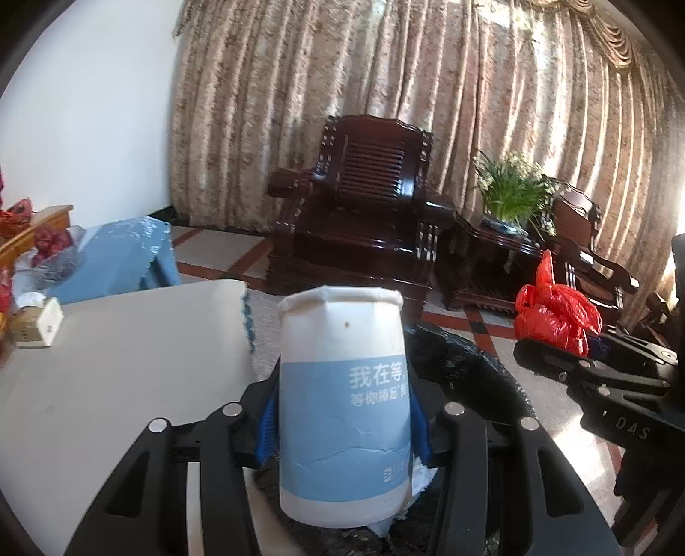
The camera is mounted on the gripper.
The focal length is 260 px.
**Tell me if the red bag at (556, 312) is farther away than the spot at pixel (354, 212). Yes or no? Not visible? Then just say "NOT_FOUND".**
No.

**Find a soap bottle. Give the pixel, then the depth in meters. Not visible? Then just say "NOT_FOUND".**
NOT_FOUND

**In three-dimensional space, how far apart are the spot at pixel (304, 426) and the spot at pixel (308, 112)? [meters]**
Roughly 1.97 m.

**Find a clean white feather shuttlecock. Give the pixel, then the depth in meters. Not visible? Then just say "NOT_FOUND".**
NOT_FOUND

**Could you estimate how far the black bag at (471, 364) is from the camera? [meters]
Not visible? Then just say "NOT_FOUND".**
Around 0.34 m.

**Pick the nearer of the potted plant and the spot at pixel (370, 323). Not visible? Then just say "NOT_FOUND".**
The spot at pixel (370, 323) is nearer the lens.

